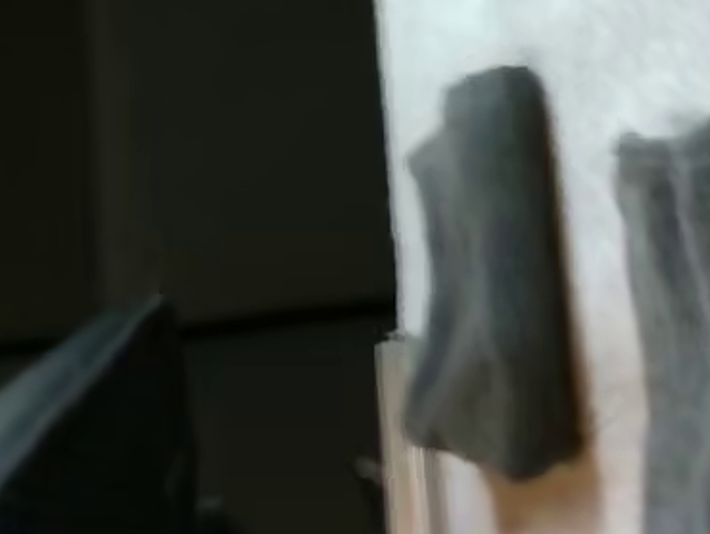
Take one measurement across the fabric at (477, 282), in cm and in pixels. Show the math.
Actual size ≈ 14.7 cm
Edge pixels: (459, 84), (496, 470)
Apparent size = √((496 - 459)² + (470 - 84)²) = 388 px
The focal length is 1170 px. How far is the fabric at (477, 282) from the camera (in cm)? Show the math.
Depth = focal length × actual size / apparent size = 1170 × 14.7 / 388 = 44.3 cm
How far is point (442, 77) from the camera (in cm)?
54.3
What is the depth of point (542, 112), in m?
0.433
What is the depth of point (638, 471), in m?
0.370
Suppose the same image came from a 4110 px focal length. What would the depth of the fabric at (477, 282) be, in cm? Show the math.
Depth = focal length × actual size / apparent size = 4110 × 14.7 / 388 = 155.7 cm
